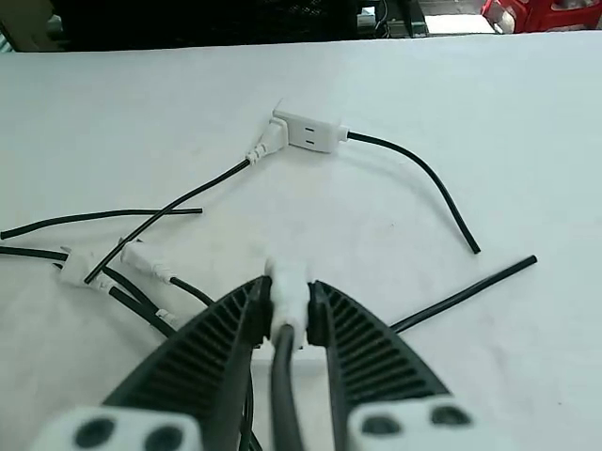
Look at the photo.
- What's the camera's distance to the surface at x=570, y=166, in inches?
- 11.8 in
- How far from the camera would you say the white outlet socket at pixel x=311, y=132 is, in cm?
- 29.2 cm
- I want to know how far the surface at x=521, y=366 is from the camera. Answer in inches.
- 8.8 in
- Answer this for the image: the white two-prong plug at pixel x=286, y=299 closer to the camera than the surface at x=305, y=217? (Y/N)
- Y
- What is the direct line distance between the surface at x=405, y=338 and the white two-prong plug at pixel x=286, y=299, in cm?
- 13.0 cm
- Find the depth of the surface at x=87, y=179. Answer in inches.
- 12.1 in
